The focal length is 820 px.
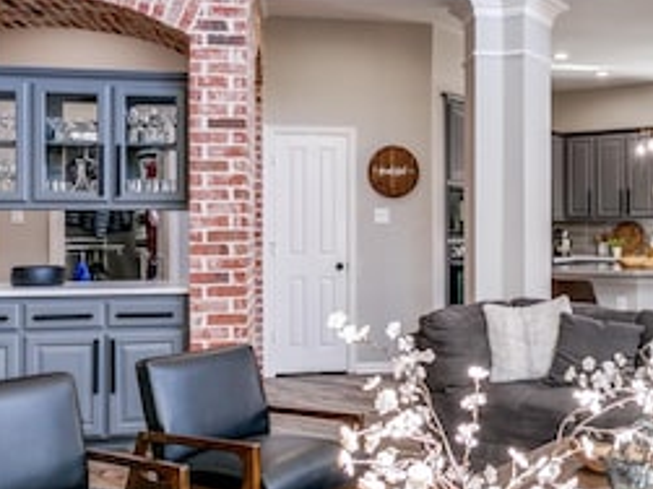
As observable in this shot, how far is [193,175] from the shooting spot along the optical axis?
488 centimetres

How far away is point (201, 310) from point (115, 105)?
1.32m

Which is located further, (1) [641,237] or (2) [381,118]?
(1) [641,237]

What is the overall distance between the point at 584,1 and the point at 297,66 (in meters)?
2.46

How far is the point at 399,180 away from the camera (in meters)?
6.98

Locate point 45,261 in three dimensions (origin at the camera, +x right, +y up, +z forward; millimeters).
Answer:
(-2126, -128, 6860)

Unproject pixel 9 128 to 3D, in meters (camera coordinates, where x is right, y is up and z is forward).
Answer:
(-1.81, 0.69, 5.20)

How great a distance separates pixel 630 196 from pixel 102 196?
6.16 metres

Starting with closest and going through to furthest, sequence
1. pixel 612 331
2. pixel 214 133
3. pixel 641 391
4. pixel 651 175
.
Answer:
1. pixel 641 391
2. pixel 612 331
3. pixel 214 133
4. pixel 651 175

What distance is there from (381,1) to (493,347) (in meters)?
2.62

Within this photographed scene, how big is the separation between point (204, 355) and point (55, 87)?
241 cm

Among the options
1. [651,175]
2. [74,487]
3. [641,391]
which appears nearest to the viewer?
[641,391]

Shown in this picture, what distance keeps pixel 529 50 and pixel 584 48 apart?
106 inches

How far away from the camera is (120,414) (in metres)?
4.89

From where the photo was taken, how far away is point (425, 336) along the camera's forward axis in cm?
433

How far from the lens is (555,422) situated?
368 centimetres

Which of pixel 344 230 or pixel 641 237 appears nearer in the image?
pixel 344 230

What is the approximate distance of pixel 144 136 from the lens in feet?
16.8

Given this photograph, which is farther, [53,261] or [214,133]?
[53,261]

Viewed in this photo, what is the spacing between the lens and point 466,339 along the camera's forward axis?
163 inches

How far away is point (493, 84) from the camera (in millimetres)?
5166

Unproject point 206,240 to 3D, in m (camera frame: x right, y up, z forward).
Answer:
(-0.65, 0.02, 4.88)

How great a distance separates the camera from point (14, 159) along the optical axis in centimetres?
517
